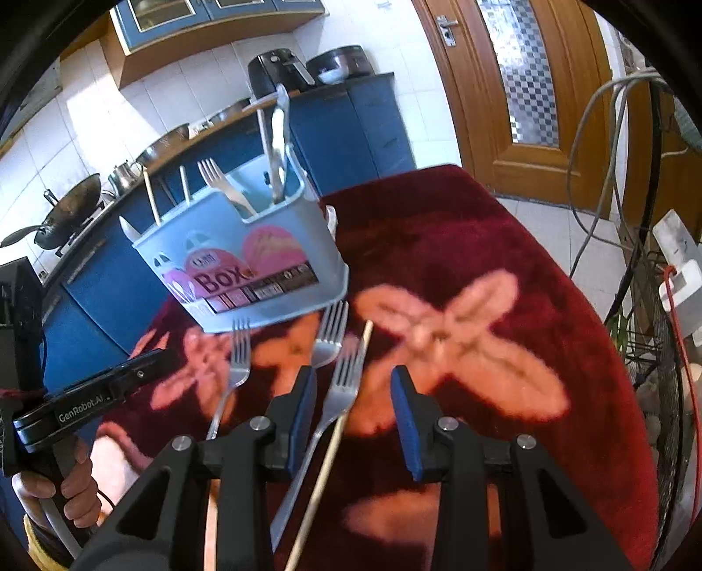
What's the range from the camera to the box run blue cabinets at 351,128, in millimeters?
981 mm
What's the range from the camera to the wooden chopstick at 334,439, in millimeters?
147 mm
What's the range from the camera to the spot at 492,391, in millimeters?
135 mm
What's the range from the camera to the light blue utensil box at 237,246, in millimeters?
203 mm
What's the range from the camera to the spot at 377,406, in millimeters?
157 mm
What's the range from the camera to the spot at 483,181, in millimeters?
1263 mm
